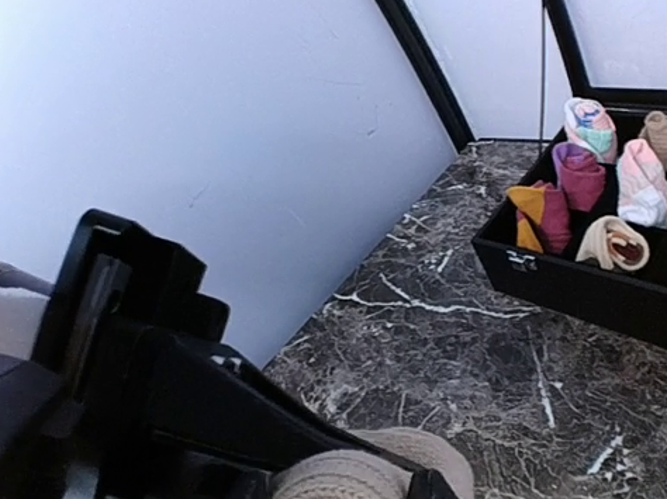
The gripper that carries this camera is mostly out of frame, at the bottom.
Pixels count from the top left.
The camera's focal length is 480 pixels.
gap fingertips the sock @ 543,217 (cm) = 41.1
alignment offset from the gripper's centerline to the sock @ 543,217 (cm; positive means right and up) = 19.9, -7.5
